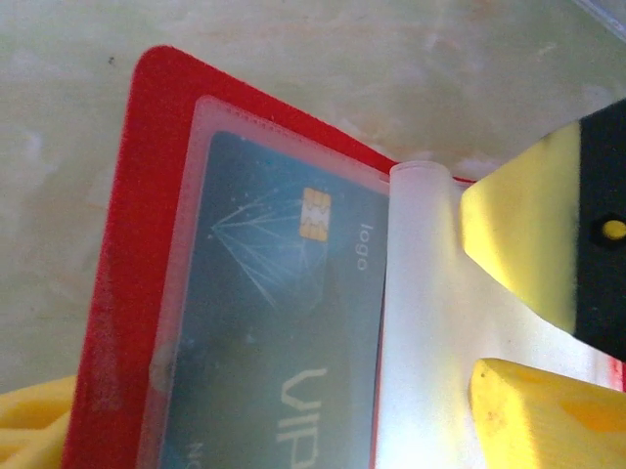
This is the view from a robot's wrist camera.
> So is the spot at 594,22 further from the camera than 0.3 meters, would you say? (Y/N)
N
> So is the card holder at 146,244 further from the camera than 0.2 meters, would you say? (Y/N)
N
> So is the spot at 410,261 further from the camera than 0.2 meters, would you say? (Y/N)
N
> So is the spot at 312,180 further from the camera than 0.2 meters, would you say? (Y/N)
N
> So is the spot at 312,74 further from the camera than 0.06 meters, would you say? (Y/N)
Y
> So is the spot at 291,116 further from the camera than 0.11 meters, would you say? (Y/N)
N
